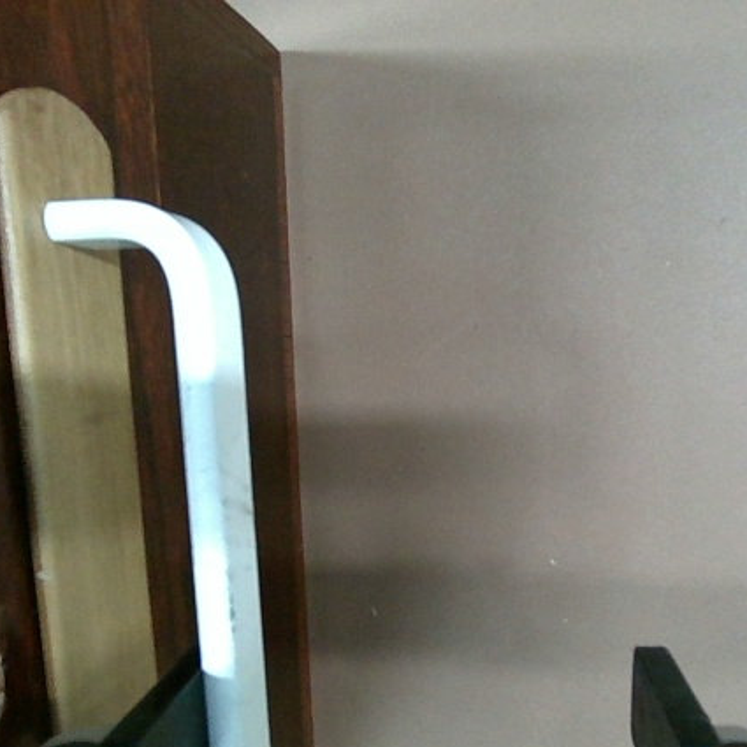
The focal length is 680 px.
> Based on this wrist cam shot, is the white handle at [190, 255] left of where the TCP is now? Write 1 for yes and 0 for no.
1
